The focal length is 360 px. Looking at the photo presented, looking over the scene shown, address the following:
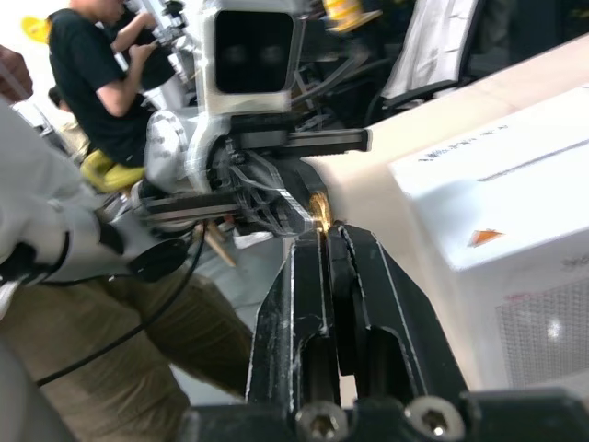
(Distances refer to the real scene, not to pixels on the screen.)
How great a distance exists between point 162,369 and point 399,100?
0.94m

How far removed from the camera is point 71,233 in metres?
0.30

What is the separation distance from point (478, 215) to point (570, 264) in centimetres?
4.6

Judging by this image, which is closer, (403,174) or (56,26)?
(403,174)

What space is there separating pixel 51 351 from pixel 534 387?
54.0 cm

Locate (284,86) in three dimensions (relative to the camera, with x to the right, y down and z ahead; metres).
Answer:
(-0.004, -0.069, 0.187)

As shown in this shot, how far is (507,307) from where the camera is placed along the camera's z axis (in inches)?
7.10

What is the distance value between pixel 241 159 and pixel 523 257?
5.42 inches

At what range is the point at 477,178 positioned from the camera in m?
0.22

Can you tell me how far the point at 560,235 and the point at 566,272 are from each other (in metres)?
0.02

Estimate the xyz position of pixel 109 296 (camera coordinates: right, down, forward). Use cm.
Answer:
(-29.4, 12.4, 58.0)

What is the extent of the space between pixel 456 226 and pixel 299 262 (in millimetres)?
148

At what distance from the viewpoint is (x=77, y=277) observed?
315 mm

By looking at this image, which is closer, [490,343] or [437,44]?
[490,343]

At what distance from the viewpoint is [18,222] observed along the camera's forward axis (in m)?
0.26

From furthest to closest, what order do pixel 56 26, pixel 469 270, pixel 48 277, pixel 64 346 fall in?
pixel 56 26
pixel 64 346
pixel 48 277
pixel 469 270

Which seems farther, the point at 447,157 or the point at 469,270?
the point at 447,157

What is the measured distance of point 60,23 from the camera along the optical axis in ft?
3.85

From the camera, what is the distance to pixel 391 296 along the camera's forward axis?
0.07m

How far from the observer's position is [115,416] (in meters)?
0.54

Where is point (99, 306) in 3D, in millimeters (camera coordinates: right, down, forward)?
(-288, 129, 540)

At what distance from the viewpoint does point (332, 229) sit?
0.09m

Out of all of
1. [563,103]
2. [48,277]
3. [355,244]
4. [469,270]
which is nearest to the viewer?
[355,244]
